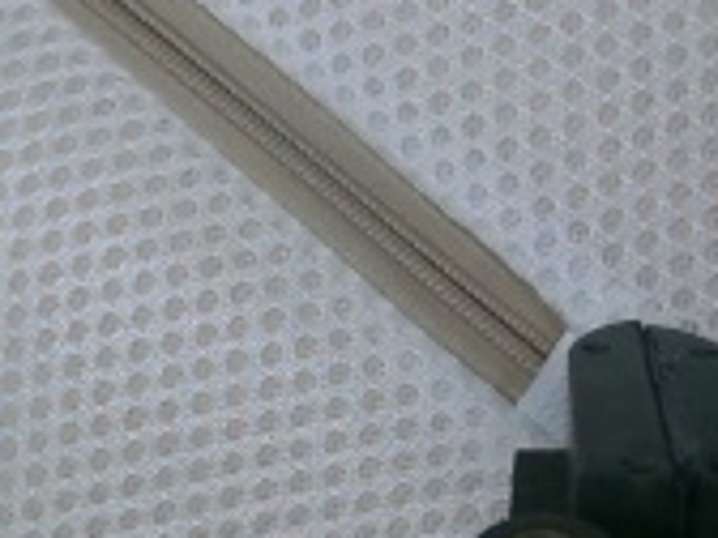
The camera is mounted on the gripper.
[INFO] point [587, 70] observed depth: 11.6 cm
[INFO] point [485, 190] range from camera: 11.7 cm
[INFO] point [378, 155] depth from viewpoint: 12.3 cm
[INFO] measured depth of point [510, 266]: 11.0 cm
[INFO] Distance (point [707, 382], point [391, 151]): 5.7 cm
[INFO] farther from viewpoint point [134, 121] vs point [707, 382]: point [134, 121]
